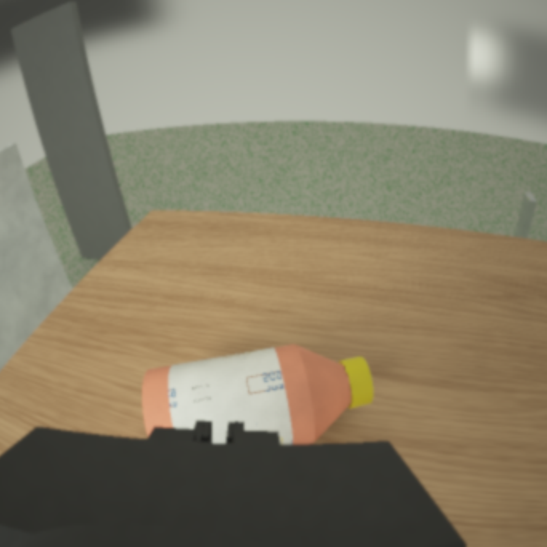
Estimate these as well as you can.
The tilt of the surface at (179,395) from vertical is 73°.
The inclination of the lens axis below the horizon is 35°.
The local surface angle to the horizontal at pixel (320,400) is 58°.
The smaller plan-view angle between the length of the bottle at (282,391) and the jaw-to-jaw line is 8°.
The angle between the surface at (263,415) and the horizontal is 51°.
